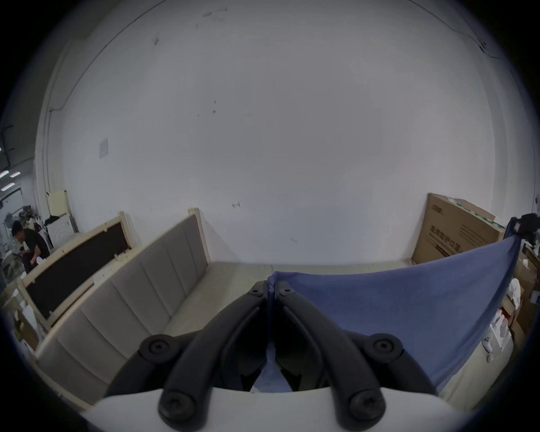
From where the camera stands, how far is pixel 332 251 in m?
0.93

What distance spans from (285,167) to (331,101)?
436 millimetres

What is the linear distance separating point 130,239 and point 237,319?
68.02 inches

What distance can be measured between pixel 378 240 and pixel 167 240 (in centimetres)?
119.1

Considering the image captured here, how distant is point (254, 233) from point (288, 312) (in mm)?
895

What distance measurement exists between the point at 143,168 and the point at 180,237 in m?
0.68

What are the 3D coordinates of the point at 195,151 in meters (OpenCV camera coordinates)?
(-0.435, -0.384, 0.824)

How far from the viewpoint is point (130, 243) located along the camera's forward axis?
1.15 m

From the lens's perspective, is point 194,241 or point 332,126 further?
point 194,241

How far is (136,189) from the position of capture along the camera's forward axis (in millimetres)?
976

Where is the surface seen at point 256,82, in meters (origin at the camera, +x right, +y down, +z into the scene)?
(-0.074, -0.708, 0.646)

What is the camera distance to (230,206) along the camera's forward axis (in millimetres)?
917

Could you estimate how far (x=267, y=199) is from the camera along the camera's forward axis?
2.865 ft

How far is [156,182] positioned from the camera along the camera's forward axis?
0.93 m

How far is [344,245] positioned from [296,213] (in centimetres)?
36.7

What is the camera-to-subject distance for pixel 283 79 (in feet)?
2.05

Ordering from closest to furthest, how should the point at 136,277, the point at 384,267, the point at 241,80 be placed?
the point at 136,277, the point at 241,80, the point at 384,267

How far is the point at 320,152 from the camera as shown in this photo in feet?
2.45

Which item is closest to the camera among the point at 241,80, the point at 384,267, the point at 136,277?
the point at 136,277

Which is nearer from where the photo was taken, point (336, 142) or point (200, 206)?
point (336, 142)

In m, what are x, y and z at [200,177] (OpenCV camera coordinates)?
(-0.415, -0.233, 0.878)

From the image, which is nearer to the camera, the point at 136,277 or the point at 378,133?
the point at 136,277

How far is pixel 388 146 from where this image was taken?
665mm
